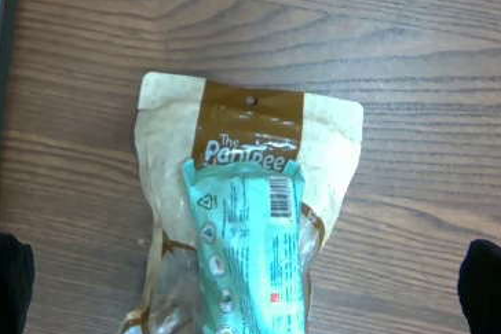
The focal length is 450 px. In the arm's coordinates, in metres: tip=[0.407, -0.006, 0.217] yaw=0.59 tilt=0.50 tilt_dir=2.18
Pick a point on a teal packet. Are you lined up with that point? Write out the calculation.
Teal packet: pixel (244, 195)
Where the gripper would land: (241, 169)
Error right in the image ~ 0.002 m
Error up in the image ~ -0.015 m
Image right, in the arm's axes = (cos(yaw), sin(yaw)) = (cos(0.59), sin(0.59)) = (0.831, 0.556)
Image up, in the arm's axes = (-sin(yaw), cos(yaw)) = (-0.556, 0.831)
Move = error right * image right + error up * image up = 0.002 * (0.831, 0.556) + (-0.015) * (-0.556, 0.831) = (0.010, -0.011) m
New position = tip + move = (0.407, -0.006) + (0.010, -0.011) = (0.417, -0.017) m
Distance to move = sqrt(0.010**2 + (-0.011)**2) = 0.015 m
Lined up (within 0.02 m)? 0.015 < 0.02, so yes
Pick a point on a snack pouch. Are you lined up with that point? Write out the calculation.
Snack pouch: pixel (253, 135)
Where the gripper would land: (241, 169)
Error right in the image ~ 0.008 m
Error up in the image ~ 0.021 m
Image right, in the arm's axes = (cos(yaw), sin(yaw)) = (cos(0.59), sin(0.59)) = (0.831, 0.556)
Image up, in the arm's axes = (-sin(yaw), cos(yaw)) = (-0.556, 0.831)
Move = error right * image right + error up * image up = 0.008 * (0.831, 0.556) + 0.021 * (-0.556, 0.831) = (-0.005, 0.022) m
New position = tip + move = (0.407, -0.006) + (-0.005, 0.022) = (0.402, 0.016) m
Distance to move = sqrt((-0.005)**2 + 0.022**2) = 0.023 m
Lined up (within 0.02 m)? 0.023 >= 0.02, so no
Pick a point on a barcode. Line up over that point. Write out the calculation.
Barcode: pixel (281, 183)
Where the gripper would land: (241, 169)
Error right in the image ~ 0.025 m
Error up in the image ~ -0.009 m
Image right, in the arm's axes = (cos(yaw), sin(yaw)) = (cos(0.59), sin(0.59)) = (0.831, 0.556)
Image up, in the arm's axes = (-sin(yaw), cos(yaw)) = (-0.556, 0.831)
Move = error right * image right + error up * image up = 0.025 * (0.831, 0.556) + (-0.009) * (-0.556, 0.831) = (0.026, 0.006) m
New position = tip + move = (0.407, -0.006) + (0.026, 0.006) = (0.433, 0.000) m
Distance to move = sqrt(0.026**2 + 0.006**2) = 0.027 m
Lined up already (within 0.02 m)? 0.027 >= 0.02, so no
